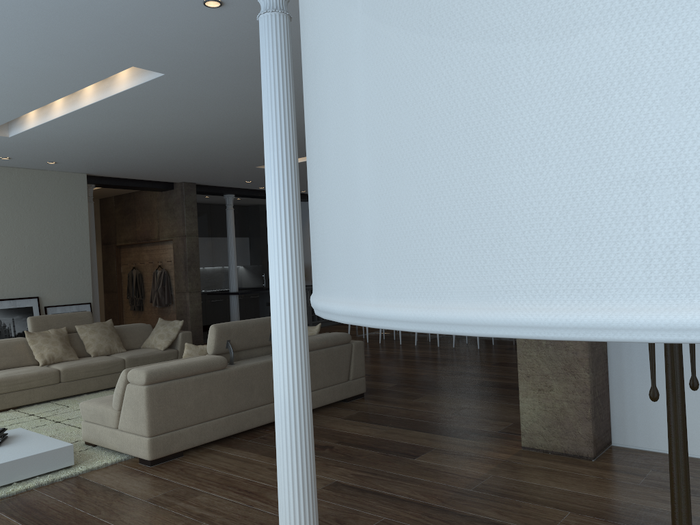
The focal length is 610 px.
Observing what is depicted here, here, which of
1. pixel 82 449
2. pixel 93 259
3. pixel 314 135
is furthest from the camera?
pixel 93 259

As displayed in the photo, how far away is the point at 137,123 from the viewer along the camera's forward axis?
644 cm

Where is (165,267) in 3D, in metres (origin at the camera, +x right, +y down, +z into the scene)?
(-3.48, 0.10, 11.42)

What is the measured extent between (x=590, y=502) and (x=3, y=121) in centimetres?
619

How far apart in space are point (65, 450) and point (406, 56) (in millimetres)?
4741

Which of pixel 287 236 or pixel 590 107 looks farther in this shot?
pixel 287 236

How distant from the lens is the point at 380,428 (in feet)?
16.8

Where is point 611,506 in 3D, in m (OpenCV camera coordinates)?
(1.44, 1.34, 3.33)

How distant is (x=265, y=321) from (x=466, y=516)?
9.00 ft

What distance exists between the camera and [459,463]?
4136mm

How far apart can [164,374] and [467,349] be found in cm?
575

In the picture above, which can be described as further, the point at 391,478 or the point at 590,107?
the point at 391,478

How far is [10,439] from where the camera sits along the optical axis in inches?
182

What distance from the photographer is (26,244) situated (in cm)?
870

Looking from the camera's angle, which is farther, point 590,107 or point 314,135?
point 314,135

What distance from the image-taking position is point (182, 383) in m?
4.60

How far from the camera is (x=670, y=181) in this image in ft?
0.92

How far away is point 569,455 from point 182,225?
8330 millimetres

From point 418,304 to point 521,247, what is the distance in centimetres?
8

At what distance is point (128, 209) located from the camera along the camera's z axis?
11967 mm

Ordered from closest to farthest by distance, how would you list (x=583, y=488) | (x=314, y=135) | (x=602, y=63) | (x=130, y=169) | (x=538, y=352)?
(x=602, y=63) < (x=314, y=135) < (x=583, y=488) < (x=538, y=352) < (x=130, y=169)

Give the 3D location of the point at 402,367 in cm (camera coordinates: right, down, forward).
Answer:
(69, 138, 798)

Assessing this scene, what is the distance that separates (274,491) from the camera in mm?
3797
